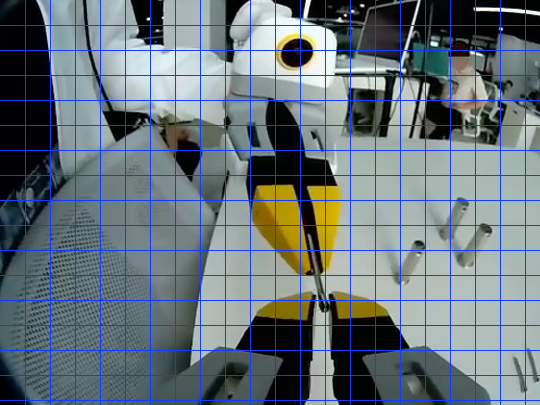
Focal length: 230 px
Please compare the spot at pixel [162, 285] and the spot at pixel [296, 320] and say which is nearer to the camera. the spot at pixel [296, 320]
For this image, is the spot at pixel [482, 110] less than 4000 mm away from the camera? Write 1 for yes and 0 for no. 1
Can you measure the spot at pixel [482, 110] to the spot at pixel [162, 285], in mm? 3779 mm
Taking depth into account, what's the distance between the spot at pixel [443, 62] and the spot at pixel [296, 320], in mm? 1933 mm
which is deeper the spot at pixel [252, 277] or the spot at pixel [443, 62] the spot at pixel [443, 62]
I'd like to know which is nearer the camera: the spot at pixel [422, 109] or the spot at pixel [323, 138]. the spot at pixel [323, 138]
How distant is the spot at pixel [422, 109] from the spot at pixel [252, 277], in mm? 2237 mm
